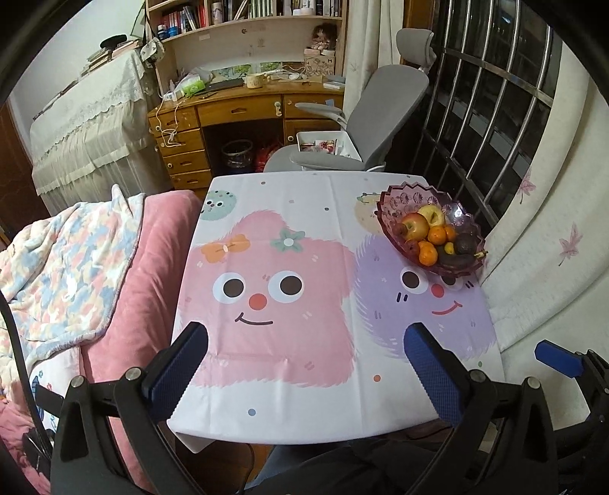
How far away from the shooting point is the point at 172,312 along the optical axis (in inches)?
25.71

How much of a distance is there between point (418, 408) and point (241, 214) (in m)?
0.564

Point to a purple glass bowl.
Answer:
[388,208]

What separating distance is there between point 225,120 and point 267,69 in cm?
61.0

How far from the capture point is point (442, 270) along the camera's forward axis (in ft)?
1.295

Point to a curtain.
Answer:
(533, 229)

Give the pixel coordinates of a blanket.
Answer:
(76, 267)

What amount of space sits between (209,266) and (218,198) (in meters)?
0.217

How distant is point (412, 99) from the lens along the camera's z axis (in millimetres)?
523

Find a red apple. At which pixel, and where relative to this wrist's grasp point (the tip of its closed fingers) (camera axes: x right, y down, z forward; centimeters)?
(415, 225), offset (24.1, -10.5, 33.2)

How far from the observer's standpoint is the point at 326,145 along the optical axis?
1022 mm

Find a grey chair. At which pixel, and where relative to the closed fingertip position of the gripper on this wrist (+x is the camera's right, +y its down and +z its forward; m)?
(373, 114), offset (0.270, -0.588, 0.621)

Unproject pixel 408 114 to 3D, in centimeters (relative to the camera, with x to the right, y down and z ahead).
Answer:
(31.3, -42.8, 54.9)

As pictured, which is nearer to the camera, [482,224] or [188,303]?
[188,303]

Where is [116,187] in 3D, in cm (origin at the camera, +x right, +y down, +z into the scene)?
(-88.5, -33.8, 80.8)

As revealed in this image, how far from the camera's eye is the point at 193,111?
40.56 inches

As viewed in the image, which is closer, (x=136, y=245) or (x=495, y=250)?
(x=495, y=250)

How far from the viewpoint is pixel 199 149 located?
124.9 centimetres

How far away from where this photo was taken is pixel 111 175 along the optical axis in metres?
1.143

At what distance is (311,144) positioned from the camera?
1.024 metres

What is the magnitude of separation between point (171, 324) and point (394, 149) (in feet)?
3.979

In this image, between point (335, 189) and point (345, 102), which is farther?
point (345, 102)

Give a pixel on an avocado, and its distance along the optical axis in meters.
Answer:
(464, 244), 0.406 meters
